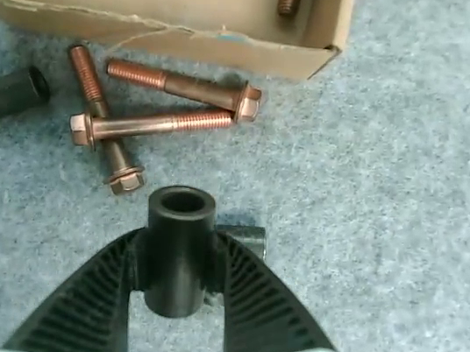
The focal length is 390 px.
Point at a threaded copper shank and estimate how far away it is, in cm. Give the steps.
Location: (143, 75)
Edges: (108, 66), (165, 81)
Size in the image = sqrt((165 - 108)^2 + (81 - 66)^2) = 59 px
Real size ≈ 2.9 cm
Depth = focal length * real size / size in the image = 390 * 2.9 / 59 = 19.2 cm
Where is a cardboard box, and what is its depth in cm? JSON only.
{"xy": [205, 8], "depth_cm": 19.7}
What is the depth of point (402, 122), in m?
0.195
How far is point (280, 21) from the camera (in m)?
0.195
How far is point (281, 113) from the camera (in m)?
0.197
